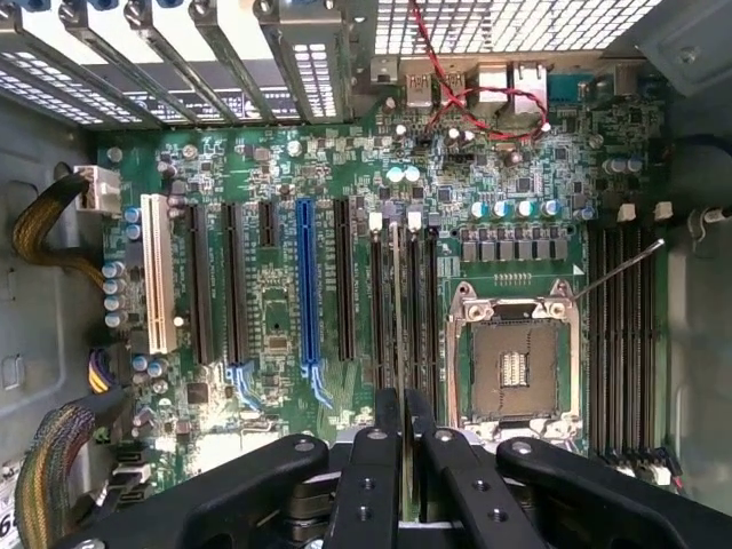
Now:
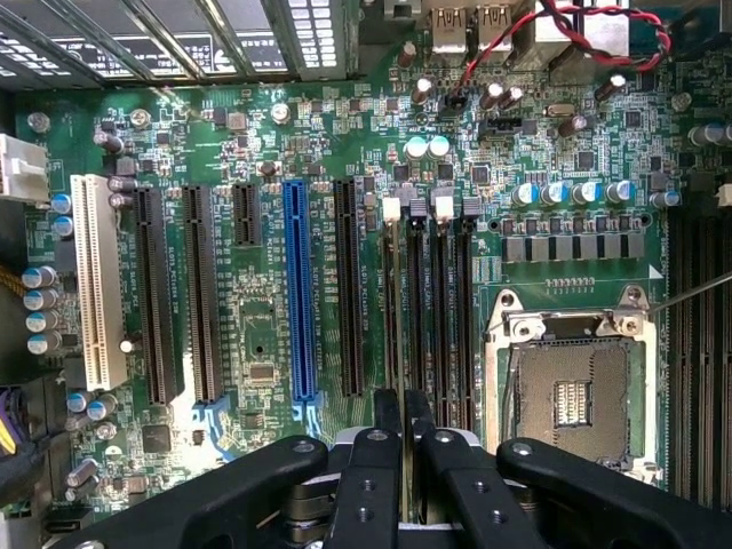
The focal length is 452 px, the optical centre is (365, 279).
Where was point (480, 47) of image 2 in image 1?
[442, 102]
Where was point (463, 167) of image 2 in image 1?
[431, 189]
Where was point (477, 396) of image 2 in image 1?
[441, 363]
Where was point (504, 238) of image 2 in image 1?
[462, 243]
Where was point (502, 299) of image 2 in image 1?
[460, 289]
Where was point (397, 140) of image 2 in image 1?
[381, 168]
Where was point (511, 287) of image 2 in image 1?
[467, 280]
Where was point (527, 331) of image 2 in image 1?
[479, 313]
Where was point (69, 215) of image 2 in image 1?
[137, 224]
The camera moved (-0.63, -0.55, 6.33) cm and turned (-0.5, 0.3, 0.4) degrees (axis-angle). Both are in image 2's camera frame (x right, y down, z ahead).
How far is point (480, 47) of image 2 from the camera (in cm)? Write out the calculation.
Same point in image 1: (442, 102)
Lens distortion: small
With the camera's turn undone = (442, 102) rotated by (0.5, -0.3, -0.4) degrees = (439, 97)
Disparity in y = 97 - 47 = 50 px
Pixels from centre = 97 - 279 = -182 px
Depth = (focal length * move down - pixels from centre * move ahead) / disparity = (452 * (-0.55) - (-182) * 6.33) / 50 = (-248.6 - (-1152.06)) / 50 = 903.46 / 50 = 18.1 cm
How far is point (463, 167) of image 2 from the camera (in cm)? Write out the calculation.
Same point in image 1: (431, 189)
Lens distortion: small
With the camera's turn undone = (431, 189) rotated by (0.5, -0.3, -0.4) degrees = (428, 185)
Disparity in x = 428 - 463 = -35 px
Pixels from centre = 428 - 365 = 63 px
Depth = (focal length * move right - pixels from centre * move ahead) / disparity = (452 * (-0.63) - 63 * 6.33) / (-35) = (-284.76 - 398.79) / (-35) = -683.55 / (-35) = 19.5 cm
